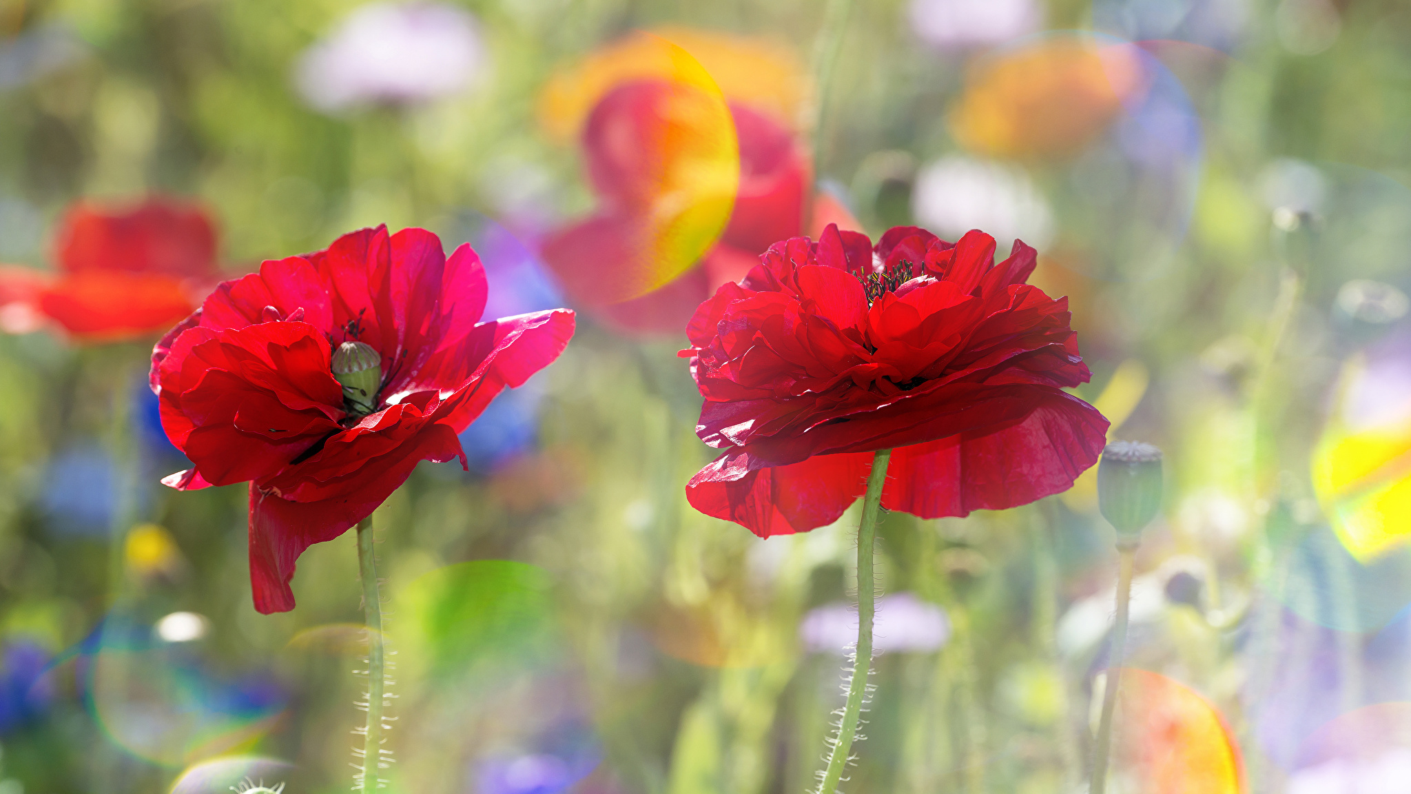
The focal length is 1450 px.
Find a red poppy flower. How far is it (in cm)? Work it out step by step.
Position in the image: (885, 383)
Opposite edges: (703, 391), (1088, 375)
Apparent size = sqrt((1088 - 703)^2 + (391 - 375)^2) = 385 px
Real size ≈ 6.3 cm
Distance = focal length * real size / apparent size = 1450 * 6.3 / 385 = 23.7 cm
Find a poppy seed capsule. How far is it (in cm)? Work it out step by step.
Position in the image: (1129, 486)
Opposite edges: (1128, 540), (1130, 441)
Apparent size = sqrt((1130 - 1128)^2 + (540 - 441)^2) = 99 px
Real size ≈ 1.9 cm
Distance = focal length * real size / apparent size = 1450 * 1.9 / 99 = 27.8 cm
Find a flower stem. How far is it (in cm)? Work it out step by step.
Position in the image: (371, 657)
Opposite edges: (368, 516), (374, 787)
Apparent size = sqrt((374 - 368)^2 + (787 - 516)^2) = 271 px
Real size ≈ 4.6 cm
Distance = focal length * real size / apparent size = 1450 * 4.6 / 271 = 24.6 cm
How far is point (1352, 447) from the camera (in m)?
0.374
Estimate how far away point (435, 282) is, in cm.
26.5
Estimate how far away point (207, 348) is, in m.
0.247
